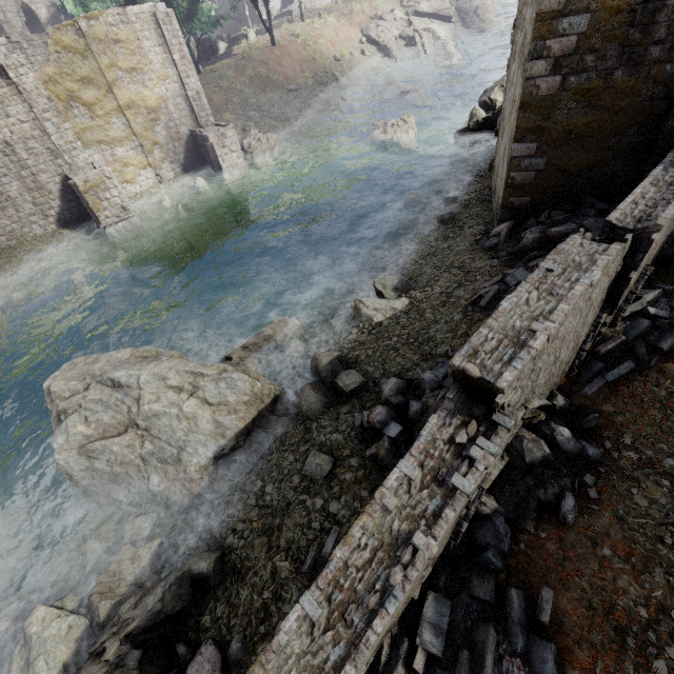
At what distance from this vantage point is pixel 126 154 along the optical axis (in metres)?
24.2

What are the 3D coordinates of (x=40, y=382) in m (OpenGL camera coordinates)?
(-13.55, -2.09, -15.41)

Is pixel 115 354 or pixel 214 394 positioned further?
pixel 115 354

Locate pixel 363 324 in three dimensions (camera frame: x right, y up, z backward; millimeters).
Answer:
(934, 421, -11727)

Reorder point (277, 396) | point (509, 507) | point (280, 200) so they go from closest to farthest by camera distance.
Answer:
point (509, 507), point (277, 396), point (280, 200)

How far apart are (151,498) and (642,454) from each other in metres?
11.6

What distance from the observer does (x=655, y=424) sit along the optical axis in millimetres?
6281

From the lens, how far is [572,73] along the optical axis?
934 centimetres

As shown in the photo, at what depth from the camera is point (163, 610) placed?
256 inches

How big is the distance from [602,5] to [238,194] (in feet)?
71.5

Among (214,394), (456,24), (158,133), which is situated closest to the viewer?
(214,394)

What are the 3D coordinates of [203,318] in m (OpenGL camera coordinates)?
(-6.62, 0.92, -16.73)

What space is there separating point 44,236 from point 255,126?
19138mm

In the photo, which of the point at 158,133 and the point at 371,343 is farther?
the point at 158,133

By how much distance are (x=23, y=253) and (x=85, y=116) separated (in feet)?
31.9

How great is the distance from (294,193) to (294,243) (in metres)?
6.15

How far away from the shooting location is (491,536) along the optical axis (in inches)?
226

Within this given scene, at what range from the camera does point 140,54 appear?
22516 mm

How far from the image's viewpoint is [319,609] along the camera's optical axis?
13.1ft

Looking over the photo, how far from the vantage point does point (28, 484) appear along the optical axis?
11.9 metres

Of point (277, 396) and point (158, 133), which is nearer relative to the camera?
point (277, 396)

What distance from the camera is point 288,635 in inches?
156

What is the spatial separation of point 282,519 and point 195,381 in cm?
431
